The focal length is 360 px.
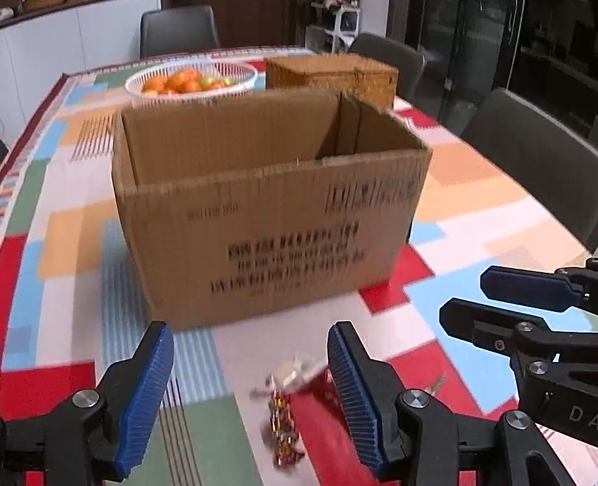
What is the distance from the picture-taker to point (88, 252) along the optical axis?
358mm

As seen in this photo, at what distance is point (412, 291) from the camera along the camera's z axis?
0.362m

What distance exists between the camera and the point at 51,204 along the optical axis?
0.416 meters

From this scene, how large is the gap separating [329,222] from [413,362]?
147 mm

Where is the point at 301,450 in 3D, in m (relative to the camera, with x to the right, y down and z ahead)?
(0.006, 0.145, 0.227)

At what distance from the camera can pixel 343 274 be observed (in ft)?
1.053

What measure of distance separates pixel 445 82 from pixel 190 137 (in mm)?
1825

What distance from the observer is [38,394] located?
22.7 centimetres

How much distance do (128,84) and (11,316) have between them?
0.503 meters

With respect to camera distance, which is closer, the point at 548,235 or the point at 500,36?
the point at 548,235

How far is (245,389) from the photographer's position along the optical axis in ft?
0.878

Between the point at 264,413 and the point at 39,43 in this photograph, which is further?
the point at 39,43

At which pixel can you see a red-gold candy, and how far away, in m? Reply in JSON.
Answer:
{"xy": [284, 430], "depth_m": 0.231}

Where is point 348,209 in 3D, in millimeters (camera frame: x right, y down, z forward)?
(37, -24, 267)

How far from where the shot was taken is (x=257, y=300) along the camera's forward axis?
0.302m

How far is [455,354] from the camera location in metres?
0.306

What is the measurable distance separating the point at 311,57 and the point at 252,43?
1.972m

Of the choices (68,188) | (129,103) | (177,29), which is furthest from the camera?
(177,29)
